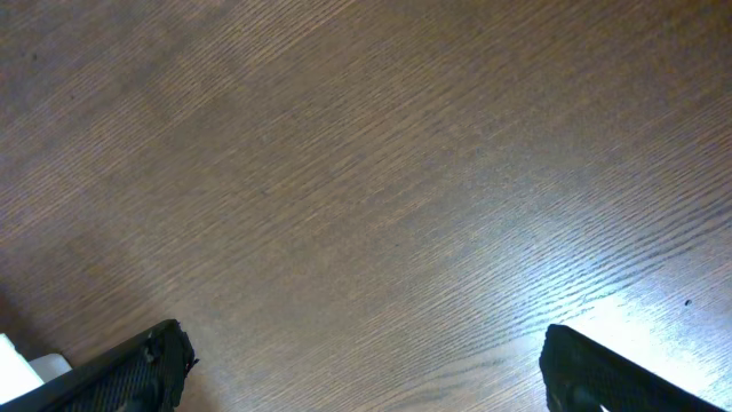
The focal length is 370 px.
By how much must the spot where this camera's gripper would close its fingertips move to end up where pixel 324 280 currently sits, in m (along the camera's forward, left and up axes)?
(0.182, 0.028, -0.022)

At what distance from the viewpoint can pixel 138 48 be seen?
264mm

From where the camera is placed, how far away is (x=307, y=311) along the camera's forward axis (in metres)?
0.280

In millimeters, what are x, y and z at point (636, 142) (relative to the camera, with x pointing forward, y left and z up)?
(252, -188, 43)

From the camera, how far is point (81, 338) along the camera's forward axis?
0.293 m

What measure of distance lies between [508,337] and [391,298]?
0.091 meters

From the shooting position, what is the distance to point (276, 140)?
0.874 ft

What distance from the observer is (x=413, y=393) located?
0.284m

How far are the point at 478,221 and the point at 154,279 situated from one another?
0.248 metres

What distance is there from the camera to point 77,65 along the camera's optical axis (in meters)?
0.267

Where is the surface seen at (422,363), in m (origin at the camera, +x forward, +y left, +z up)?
(0.280, -0.045, -0.120)

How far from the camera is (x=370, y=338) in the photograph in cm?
28.0

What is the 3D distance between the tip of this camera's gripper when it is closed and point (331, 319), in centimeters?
19.4

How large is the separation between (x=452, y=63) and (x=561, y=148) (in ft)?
0.313

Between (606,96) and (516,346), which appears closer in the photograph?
(606,96)

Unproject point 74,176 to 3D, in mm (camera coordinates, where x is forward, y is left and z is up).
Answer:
(278, 217, 21)

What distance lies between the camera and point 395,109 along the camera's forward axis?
0.259 metres

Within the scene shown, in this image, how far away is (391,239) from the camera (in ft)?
0.888

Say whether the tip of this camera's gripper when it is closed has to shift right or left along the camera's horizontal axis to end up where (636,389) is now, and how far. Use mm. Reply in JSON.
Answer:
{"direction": "right", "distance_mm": 47}

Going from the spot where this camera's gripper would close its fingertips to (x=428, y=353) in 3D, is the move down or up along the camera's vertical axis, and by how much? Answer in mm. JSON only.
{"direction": "down", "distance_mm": 77}

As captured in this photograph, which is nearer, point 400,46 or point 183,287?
point 400,46

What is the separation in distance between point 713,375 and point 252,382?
1.122ft

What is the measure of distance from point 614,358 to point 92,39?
0.345 meters

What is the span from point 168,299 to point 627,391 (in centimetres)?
29.8
